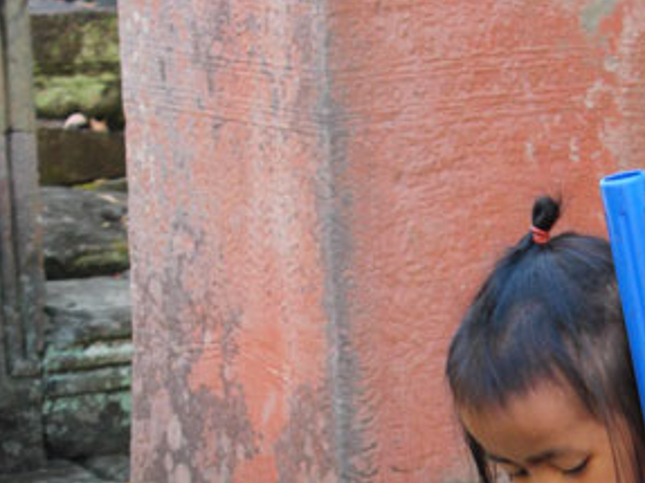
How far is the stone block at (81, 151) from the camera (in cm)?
885.9
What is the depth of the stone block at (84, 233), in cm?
759.0
